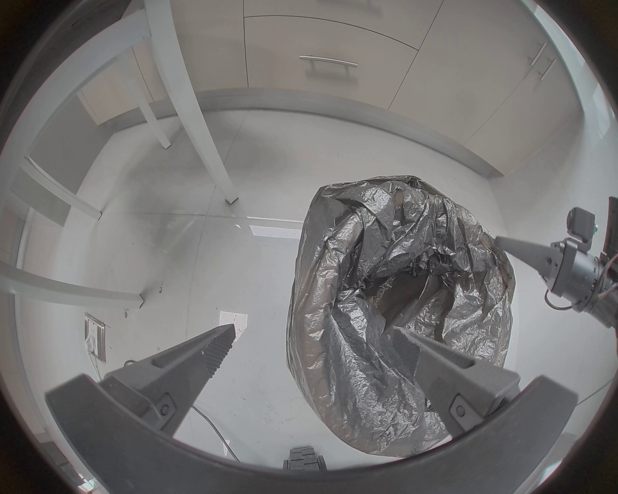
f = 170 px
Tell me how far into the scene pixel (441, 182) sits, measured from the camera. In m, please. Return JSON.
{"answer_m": 0.513}
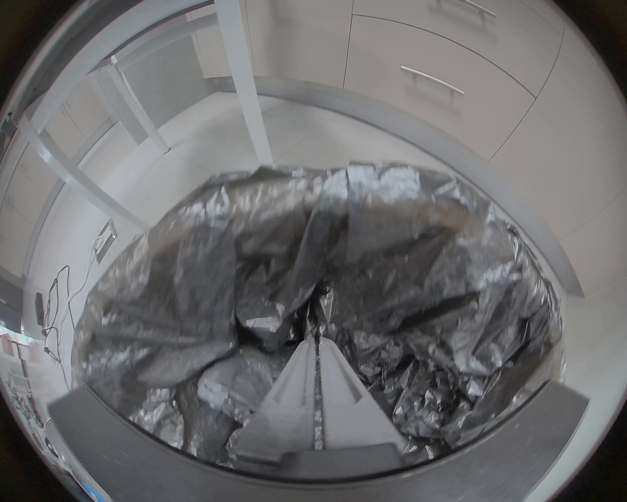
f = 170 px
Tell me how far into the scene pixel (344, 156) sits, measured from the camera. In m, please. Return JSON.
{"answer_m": 0.405}
